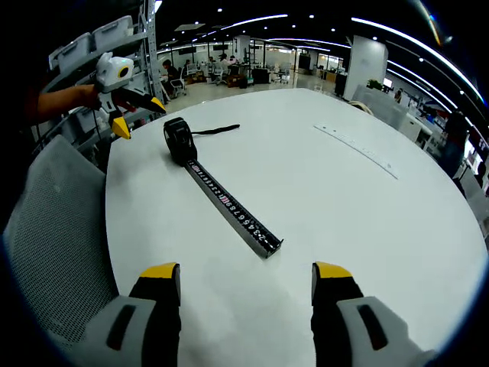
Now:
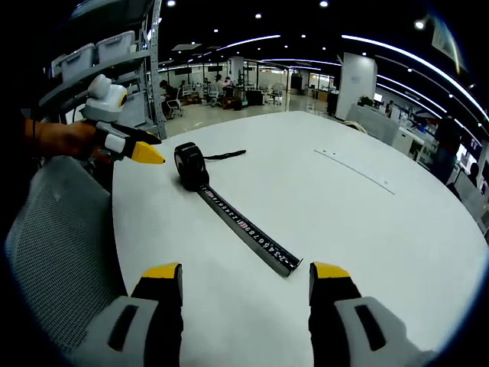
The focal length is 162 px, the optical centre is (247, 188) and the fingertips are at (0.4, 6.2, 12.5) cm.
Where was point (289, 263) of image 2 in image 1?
[268, 243]
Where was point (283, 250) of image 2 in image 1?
[264, 229]
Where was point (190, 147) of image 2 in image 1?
[177, 122]
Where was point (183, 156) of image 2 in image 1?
[170, 131]
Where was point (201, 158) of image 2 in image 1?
[188, 133]
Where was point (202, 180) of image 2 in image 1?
[190, 154]
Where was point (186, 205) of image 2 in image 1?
[173, 180]
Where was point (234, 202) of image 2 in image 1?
[221, 178]
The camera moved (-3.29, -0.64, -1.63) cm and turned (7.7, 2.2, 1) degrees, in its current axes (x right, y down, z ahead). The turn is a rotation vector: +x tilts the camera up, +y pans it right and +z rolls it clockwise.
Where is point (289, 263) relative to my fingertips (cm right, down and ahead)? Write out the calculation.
Same point in image 1: (268, 243)
Lens distortion: too large to triangulate
Estimated depth ≈ 18.6 cm
Right of the camera ≈ 5.3 cm
Down from the camera ≈ 9.5 cm
Offset = (right, down, depth) - fingertips = (5.3, 9.5, 18.6) - (0.4, 6.2, 12.5) = (4.9, 3.3, 6.1) cm
Between the fingers? no
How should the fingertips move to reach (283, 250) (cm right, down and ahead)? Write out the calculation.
Same point in image 1: (264, 229)
Lens distortion: too large to triangulate
Estimated depth ≈ 20.1 cm
Right of the camera ≈ 4.9 cm
Down from the camera ≈ 8.2 cm
Offset = (right, down, depth) - fingertips = (4.9, 8.2, 20.1) - (0.4, 6.2, 12.5) = (4.5, 2.0, 7.6) cm
Between the fingers? no
